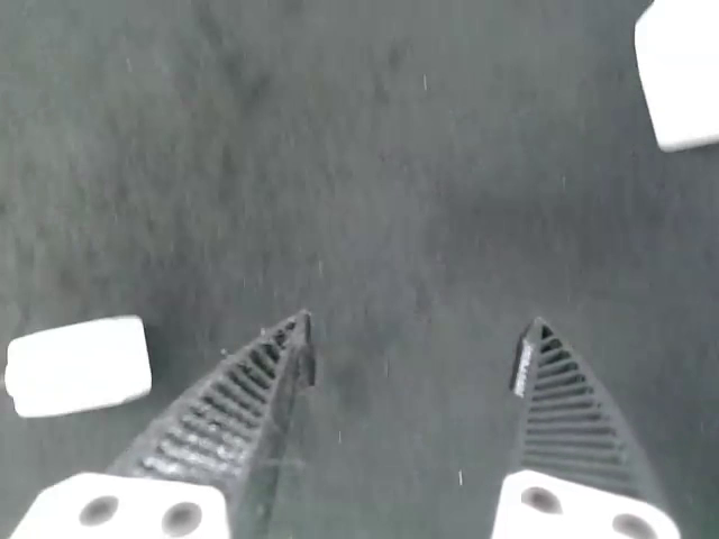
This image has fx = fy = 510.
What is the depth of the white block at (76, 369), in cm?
19.4
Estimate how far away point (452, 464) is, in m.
0.188
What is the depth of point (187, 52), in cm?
21.1
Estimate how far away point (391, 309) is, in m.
0.194
